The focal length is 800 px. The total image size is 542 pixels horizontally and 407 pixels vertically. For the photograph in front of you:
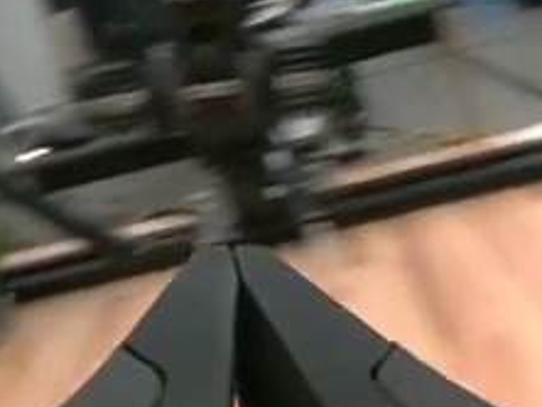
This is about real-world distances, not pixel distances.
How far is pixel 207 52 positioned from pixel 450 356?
285 mm

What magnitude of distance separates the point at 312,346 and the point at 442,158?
0.832 metres

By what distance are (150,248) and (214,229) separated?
67 millimetres

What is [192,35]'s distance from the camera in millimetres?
632

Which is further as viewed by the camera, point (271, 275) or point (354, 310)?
point (354, 310)

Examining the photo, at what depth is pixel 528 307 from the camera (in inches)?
22.45

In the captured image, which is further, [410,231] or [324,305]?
[410,231]

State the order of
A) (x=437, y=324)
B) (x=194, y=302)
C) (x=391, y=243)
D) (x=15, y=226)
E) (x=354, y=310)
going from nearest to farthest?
(x=194, y=302) < (x=437, y=324) < (x=354, y=310) < (x=391, y=243) < (x=15, y=226)

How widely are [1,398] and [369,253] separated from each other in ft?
1.088

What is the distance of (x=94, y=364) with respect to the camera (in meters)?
0.638

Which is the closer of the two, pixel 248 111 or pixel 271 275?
pixel 271 275

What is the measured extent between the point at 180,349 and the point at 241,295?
1.7cm

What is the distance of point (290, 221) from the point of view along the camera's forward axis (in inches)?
30.71

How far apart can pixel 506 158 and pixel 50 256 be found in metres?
0.485

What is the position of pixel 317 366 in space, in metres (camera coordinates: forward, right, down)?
(0.074, 0.004, 0.015)

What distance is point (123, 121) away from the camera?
2.121 feet

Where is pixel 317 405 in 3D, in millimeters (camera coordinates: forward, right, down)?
(71, 4, 17)

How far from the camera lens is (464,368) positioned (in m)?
0.518

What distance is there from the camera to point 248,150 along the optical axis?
77.3cm

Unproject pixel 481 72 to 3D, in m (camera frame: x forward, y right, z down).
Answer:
(4.652, 1.174, -0.749)

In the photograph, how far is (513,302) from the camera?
58.2 centimetres

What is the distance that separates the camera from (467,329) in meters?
0.563

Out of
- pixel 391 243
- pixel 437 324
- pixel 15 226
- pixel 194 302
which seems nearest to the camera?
pixel 194 302
